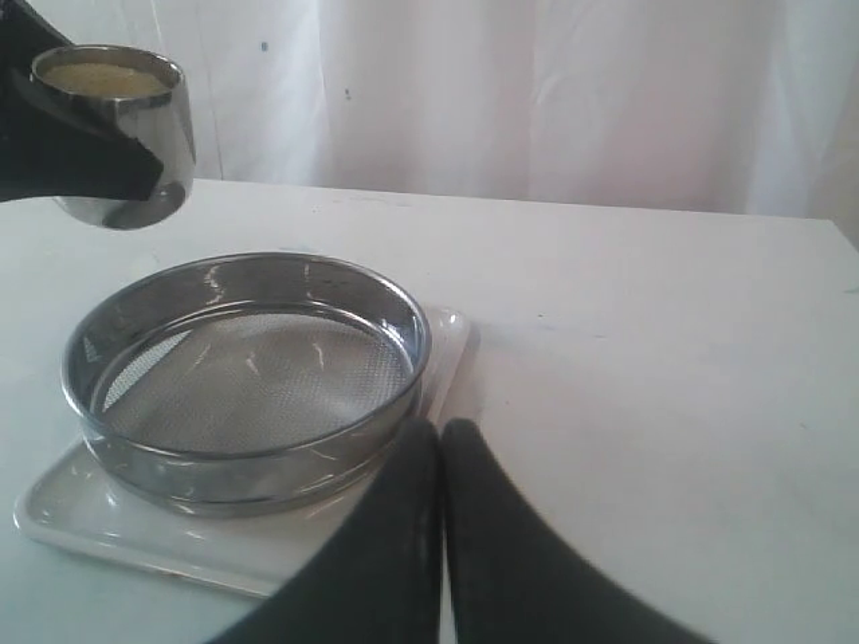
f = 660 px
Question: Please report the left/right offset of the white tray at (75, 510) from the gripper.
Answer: Left: 17.7cm

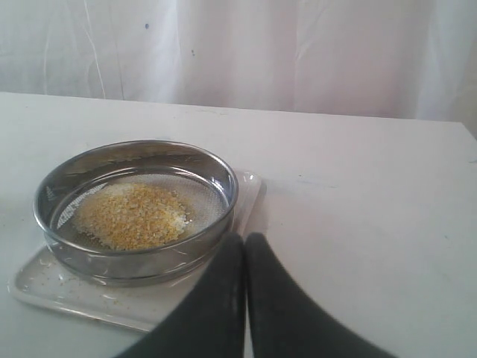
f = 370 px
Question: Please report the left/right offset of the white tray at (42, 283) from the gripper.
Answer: Left: 17.7cm

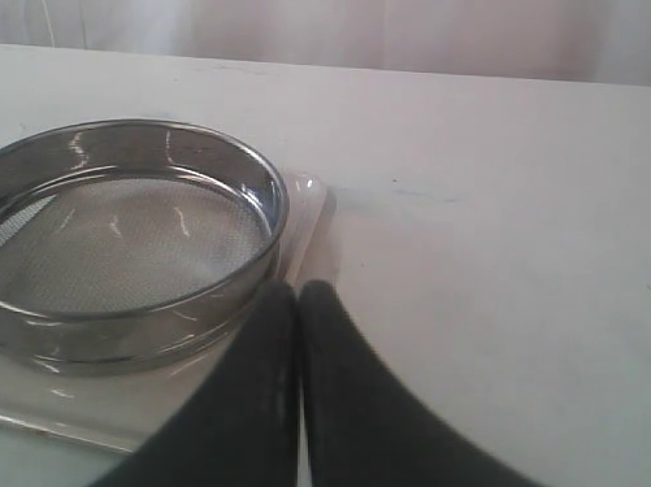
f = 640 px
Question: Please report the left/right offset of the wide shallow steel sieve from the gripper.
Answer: Left: 11.9cm

